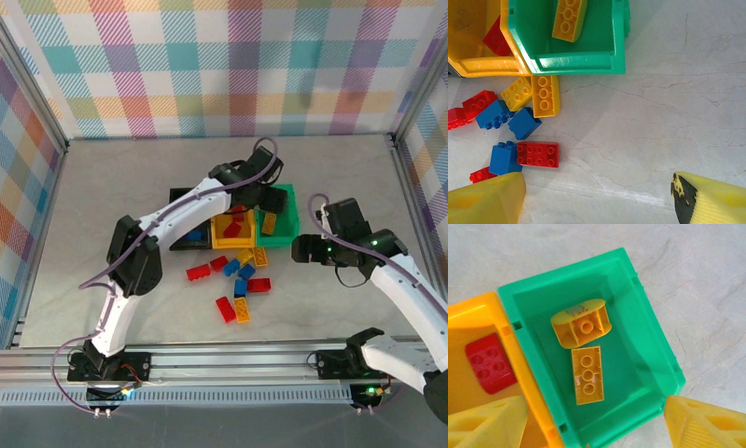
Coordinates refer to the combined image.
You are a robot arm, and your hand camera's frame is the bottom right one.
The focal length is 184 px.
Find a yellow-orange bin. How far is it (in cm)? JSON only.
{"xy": [518, 359], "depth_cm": 14.4}
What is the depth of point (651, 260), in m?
0.266
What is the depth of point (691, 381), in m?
0.258
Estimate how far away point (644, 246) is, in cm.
26.6
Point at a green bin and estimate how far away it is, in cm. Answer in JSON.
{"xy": [652, 364], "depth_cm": 19.5}
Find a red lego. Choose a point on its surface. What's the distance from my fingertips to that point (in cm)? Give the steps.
Where the fingertips would meet: at (595, 405), depth ≈ 9.3 cm
Red lego: at (488, 364), depth ≈ 19.0 cm
Forward = object depth - fingertip depth = 19.0 - 9.3 = 9.7 cm
Right of the fingertips ≈ -11.1 cm
Down from the fingertips ≈ -0.6 cm
Total distance = √(forward² + right² + down²) = √(9.7² + (-11.1)² + (-0.6)²) = 14.8 cm
